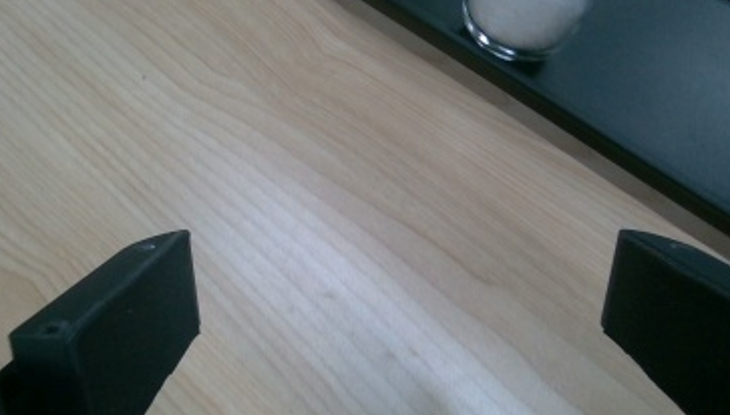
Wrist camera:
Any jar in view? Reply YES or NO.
YES
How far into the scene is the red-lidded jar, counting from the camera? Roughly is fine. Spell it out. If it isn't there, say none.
none
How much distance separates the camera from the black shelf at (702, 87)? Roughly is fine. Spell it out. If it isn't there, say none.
Two hundred thirty-six millimetres
